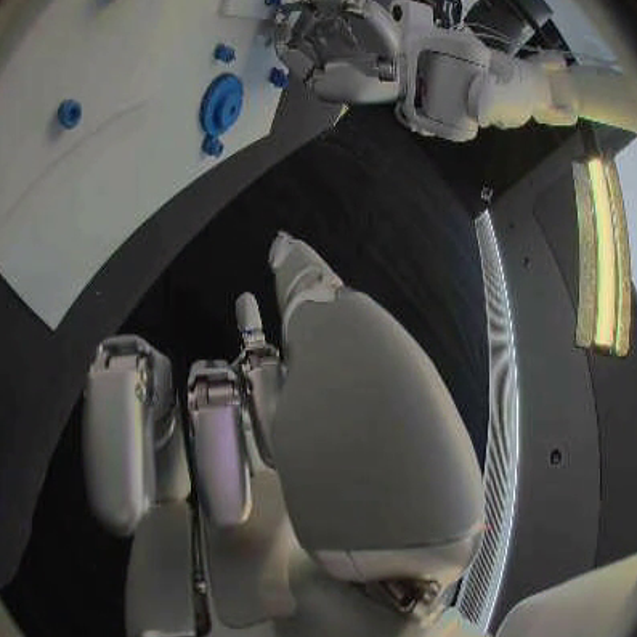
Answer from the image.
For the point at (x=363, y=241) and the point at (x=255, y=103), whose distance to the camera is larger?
The point at (x=363, y=241).
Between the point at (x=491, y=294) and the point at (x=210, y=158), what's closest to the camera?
That's the point at (x=210, y=158).
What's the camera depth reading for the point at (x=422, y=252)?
Its depth is about 1.33 meters.
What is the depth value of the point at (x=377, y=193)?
Its depth is about 1.36 meters.
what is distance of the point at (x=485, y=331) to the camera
It's roughly 1.40 meters from the lens.
